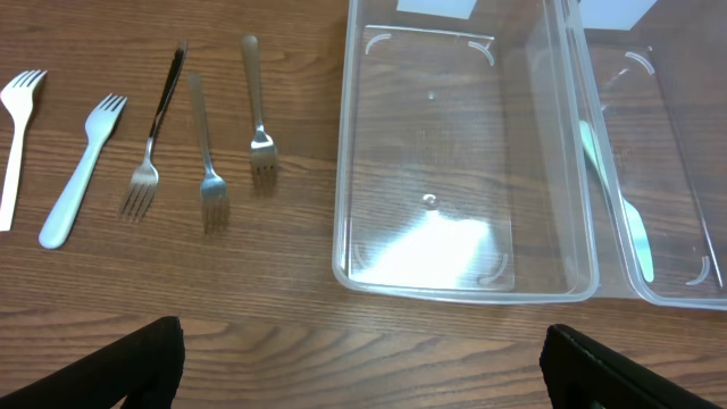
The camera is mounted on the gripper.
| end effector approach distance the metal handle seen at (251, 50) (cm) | 36.0 |
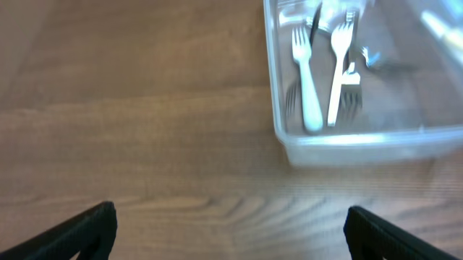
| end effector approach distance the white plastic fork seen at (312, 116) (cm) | 20.7 |
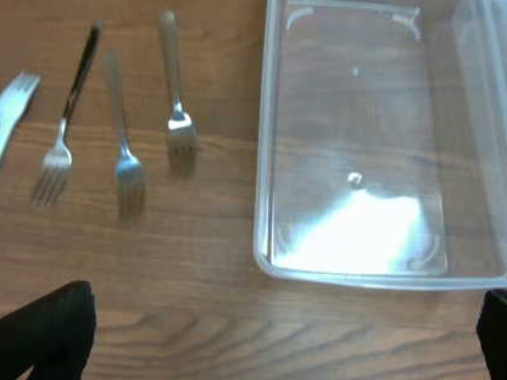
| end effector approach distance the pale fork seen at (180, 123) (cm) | 28.1 |
